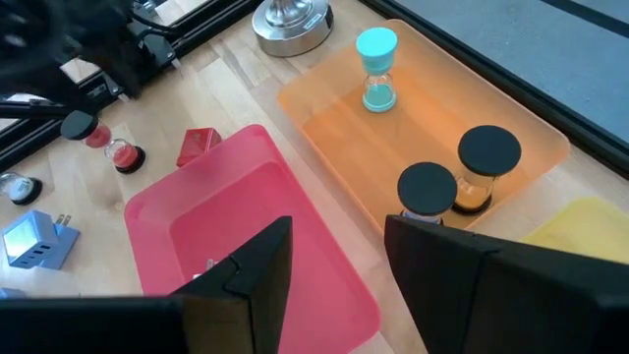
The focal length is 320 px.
If the wrist camera were remounted upside down, on which side of the teal cap near (376, 42) would the gripper show up in its photos, left or right?

right

Pick the item nearer the photo's right edge: the teal cap near (376, 42) or the red plug block near (201, 139)?

the teal cap

Swiping the red plug block near (201, 139) toward the gripper: left or right, from the camera's view?

right

A scan reads the image's pixels row by row starting from the top. Which does it reach first, the red plug block near (201, 139) or the teal cap near (376, 42)?

the teal cap

Taking the top-left corner as the origin, which would have the minimum y pixel coordinate, the red plug block near (201, 139) or the teal cap near (376, 42)?

the teal cap

